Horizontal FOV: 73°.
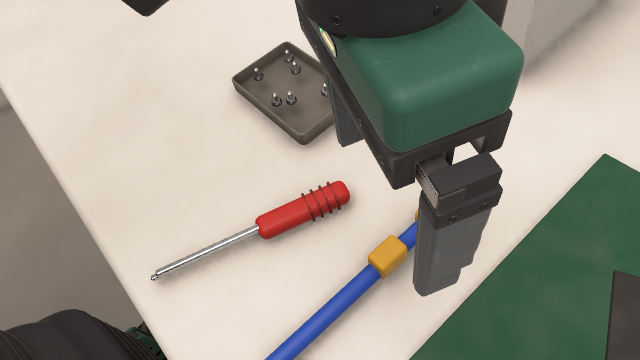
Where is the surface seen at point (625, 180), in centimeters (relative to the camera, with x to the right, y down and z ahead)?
(30.2, 0.0, 42.8)

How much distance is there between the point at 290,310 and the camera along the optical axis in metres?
0.41

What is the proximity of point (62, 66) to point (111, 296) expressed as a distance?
79.0 cm

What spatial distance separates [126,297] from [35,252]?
1.272 ft

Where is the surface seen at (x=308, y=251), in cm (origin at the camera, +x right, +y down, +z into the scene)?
(-1.2, 7.3, 44.2)

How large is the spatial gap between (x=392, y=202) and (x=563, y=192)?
0.17m

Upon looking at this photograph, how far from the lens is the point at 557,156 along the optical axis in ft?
1.51

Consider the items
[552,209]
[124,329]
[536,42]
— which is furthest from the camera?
[124,329]

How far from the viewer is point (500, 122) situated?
152 millimetres

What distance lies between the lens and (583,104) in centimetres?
49.4

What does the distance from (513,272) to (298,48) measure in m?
0.39

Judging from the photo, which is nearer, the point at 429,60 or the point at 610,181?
the point at 429,60

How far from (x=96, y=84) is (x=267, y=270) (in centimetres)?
41.9

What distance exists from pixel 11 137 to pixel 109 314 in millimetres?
948

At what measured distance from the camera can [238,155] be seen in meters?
0.53

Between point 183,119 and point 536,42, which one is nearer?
point 536,42

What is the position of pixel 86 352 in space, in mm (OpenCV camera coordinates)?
(-335, 248, 621)

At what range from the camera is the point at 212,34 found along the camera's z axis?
2.199ft

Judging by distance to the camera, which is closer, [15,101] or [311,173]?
[311,173]

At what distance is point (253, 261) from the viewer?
0.45m

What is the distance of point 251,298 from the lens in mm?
423

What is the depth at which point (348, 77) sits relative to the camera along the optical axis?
16.0cm

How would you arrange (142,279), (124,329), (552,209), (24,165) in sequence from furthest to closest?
1. (24,165)
2. (124,329)
3. (142,279)
4. (552,209)
